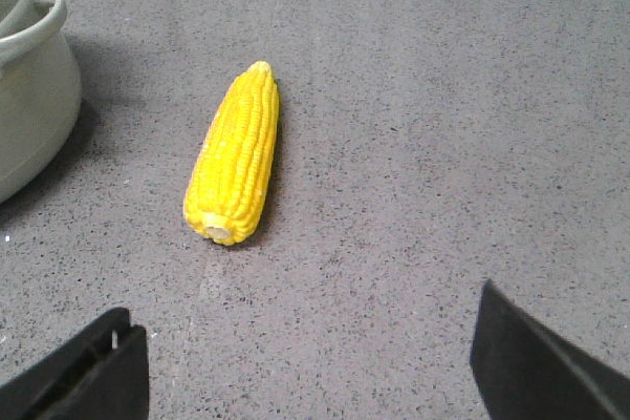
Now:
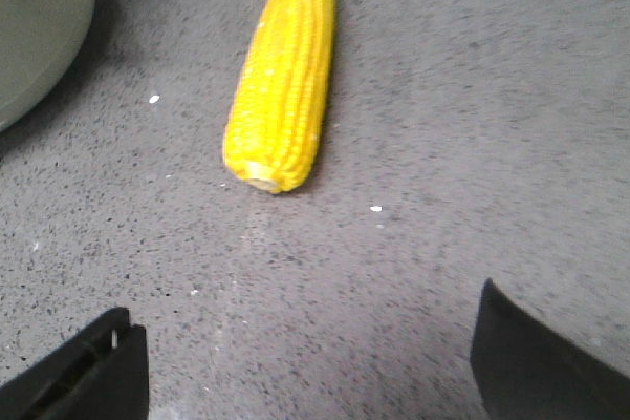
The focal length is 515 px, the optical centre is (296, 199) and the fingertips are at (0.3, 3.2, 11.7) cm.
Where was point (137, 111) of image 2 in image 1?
[110, 192]
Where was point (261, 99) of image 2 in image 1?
[215, 163]
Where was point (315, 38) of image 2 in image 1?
[261, 121]
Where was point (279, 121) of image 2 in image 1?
[231, 179]
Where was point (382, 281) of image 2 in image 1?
[323, 312]
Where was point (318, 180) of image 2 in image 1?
[267, 235]
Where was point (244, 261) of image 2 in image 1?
[201, 305]
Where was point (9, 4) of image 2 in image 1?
[9, 98]
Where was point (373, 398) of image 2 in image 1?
[318, 412]
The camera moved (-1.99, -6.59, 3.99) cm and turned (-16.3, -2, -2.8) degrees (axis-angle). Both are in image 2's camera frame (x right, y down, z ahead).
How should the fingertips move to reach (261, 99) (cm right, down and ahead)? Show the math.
Match in image 1: (215, 163)
Lens distortion: small
With the camera's turn undone = (215, 163) rotated by (16.3, 2, 2.8) degrees = (235, 5)
Shift in y = 5 − 99 = -94 px
Pixels from centre = 5 − 199 = -194 px
Depth = (focal length × move down − pixels from centre × move ahead) / shift = (515 × (-6.59) − (-194) × 3.99) / (-94) = (-3393.85 − (-774.06)) / (-94) = -2619.79 / (-94) = 27.9 cm
Right of the camera = (x − centre x) × depth / focal length = (261 − 296) × 27.9 / 515 = -1.9 cm
Down from the camera = (y − centre y) × depth / focal length = (99 − 199) × 27.9 / 515 = -5.4 cm
From the fingertips = (right, down, depth) − fingertips = (-1.9, -5.4, 27.9) − (0.3, 3.2, 11.7) = (-2.2, -8.6, 16.2) cm
Would closing now pinch that exact spot? no
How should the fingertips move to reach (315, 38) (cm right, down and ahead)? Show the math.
Match in image 1: (261, 121)
Lens distortion: small
With the camera's turn undone = (261, 121) rotated by (16.3, 2, 2.8) degrees = (285, -41)
Shift in y = -41 − 38 = -79 px
Pixels from centre = -41 − 199 = -240 px
Depth = (focal length × move down − pixels from centre × move ahead) / shift = (515 × (-6.59) − (-240) × 3.99) / (-79) = (-3393.85 − (-957.6)) / (-79) = -2436.25 / (-79) = 30.8 cm
Right of the camera = (x − centre x) × depth / focal length = (315 − 296) × 30.8 / 515 = 1.1 cm
Down from the camera = (y − centre y) × depth / focal length = (38 − 199) × 30.8 / 515 = -9.6 cm
From the fingertips = (right, down, depth) − fingertips = (1.1, -9.6, 30.8) − (0.3, 3.2, 11.7) = (0.8, -12.8, 19.1) cm
Would closing now pinch that exact spot? no
